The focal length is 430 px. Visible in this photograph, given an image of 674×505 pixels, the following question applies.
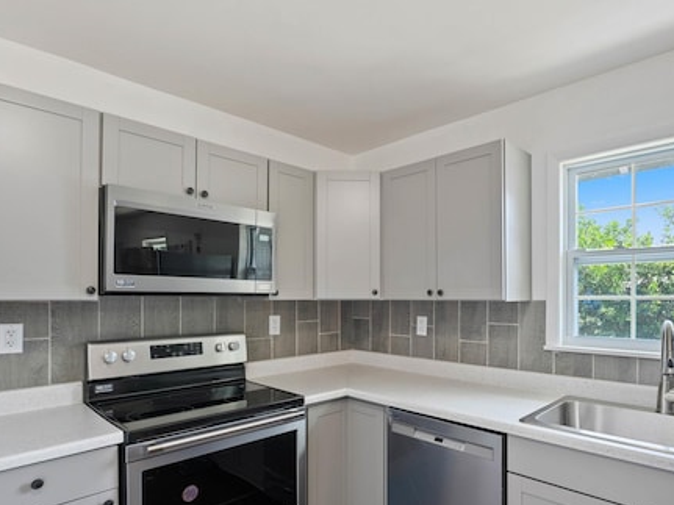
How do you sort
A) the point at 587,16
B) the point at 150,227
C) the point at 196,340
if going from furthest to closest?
the point at 196,340, the point at 150,227, the point at 587,16

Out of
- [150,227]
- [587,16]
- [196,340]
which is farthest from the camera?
[196,340]

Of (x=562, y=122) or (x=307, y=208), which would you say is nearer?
(x=562, y=122)

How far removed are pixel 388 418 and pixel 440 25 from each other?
1.74 metres

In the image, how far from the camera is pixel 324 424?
222 cm

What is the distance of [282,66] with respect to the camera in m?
2.10

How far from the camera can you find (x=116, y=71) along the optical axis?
7.28ft

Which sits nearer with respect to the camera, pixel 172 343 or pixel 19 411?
pixel 19 411

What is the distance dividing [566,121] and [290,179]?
152 cm

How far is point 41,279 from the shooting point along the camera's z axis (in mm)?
1752

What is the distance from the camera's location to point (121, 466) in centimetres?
158

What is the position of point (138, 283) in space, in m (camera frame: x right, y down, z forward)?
(-0.81, 0.14, 1.88)

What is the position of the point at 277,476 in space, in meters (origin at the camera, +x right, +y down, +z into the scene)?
(-0.27, 1.05, 1.98)

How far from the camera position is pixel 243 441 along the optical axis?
1.84m

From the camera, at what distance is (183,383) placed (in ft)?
7.41

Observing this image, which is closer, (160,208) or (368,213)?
(160,208)

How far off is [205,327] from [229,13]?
152 centimetres

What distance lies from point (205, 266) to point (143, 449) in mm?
820

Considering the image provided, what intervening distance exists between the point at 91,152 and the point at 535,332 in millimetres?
2204

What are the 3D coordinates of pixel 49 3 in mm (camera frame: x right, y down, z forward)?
(-1019, -883, 1747)

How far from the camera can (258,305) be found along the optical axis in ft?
8.86

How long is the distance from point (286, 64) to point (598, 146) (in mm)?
1516

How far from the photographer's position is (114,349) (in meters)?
2.08
